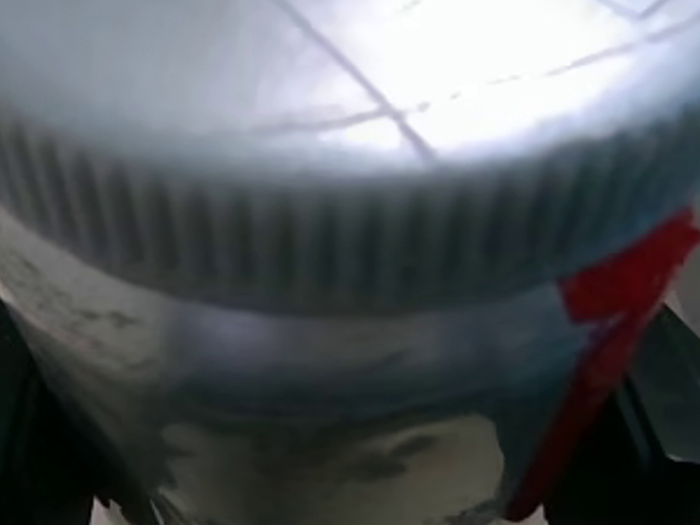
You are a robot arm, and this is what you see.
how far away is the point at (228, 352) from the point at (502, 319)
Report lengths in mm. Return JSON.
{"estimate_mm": 19}
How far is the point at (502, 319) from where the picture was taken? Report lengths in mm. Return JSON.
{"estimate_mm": 64}
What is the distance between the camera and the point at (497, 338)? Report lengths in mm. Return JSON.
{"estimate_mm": 66}
